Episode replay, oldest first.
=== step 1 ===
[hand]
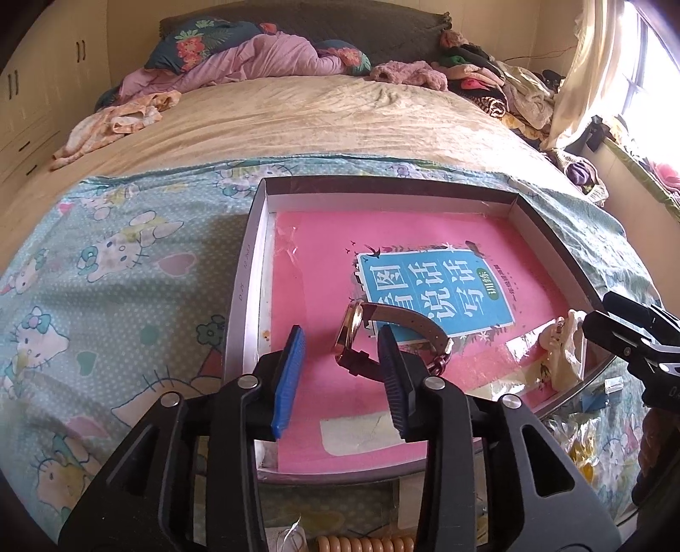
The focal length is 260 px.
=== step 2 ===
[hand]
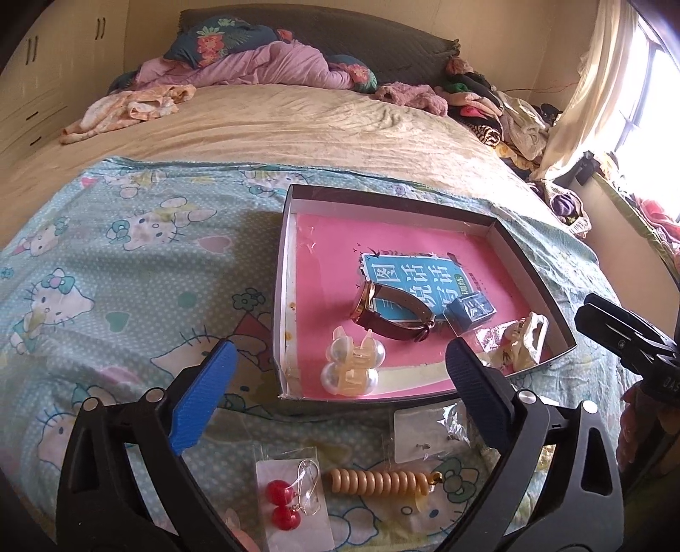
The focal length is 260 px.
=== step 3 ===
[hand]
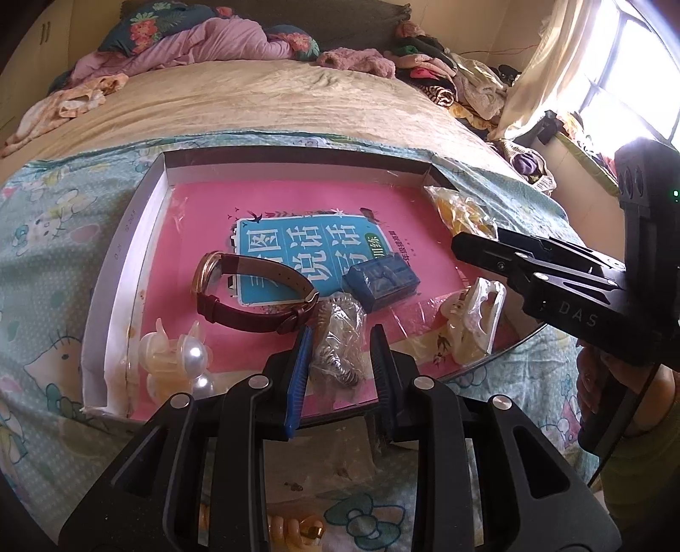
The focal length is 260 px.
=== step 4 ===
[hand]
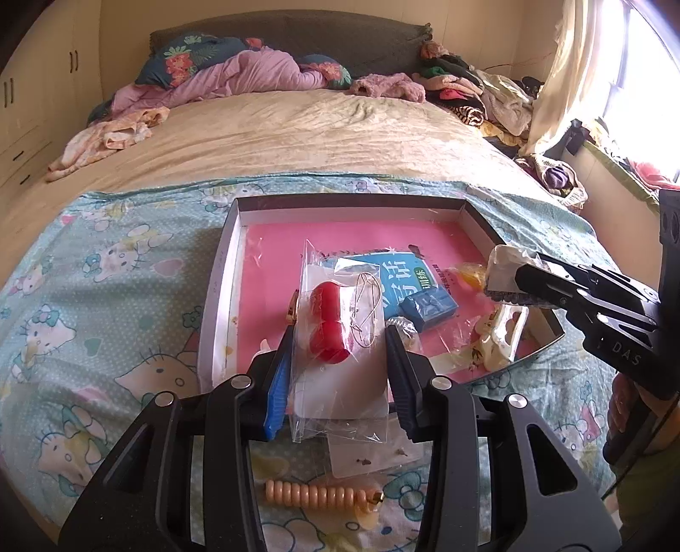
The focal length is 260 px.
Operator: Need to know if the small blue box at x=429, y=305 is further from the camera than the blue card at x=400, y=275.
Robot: nope
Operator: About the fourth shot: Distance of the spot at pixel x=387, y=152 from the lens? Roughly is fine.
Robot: Looks like 52 cm.
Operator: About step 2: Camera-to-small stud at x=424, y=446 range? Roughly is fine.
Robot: 14 cm from the camera.
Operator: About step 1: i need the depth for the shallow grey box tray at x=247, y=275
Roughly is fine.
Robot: It's 16 cm away.
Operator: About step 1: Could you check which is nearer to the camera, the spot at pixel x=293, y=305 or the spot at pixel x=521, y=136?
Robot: The spot at pixel x=293, y=305 is the nearer one.
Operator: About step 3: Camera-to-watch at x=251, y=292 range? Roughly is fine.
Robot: 16 cm from the camera.
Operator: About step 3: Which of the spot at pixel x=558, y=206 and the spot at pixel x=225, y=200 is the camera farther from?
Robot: Probably the spot at pixel x=558, y=206.
